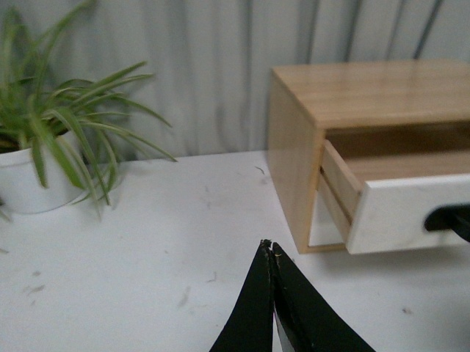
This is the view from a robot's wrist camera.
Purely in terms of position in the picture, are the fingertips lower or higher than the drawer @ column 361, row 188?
The fingertips are lower in the picture.

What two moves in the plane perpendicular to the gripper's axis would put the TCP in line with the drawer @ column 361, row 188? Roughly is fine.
Move the gripper 10 centimetres to the right and 6 centimetres down.

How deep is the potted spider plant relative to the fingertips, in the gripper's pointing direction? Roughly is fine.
Roughly 32 centimetres.

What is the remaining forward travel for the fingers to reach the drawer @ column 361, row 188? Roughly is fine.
13 centimetres from the fingertips.

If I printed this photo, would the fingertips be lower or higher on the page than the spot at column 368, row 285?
In the photo, the fingertips appear higher than the spot at column 368, row 285.

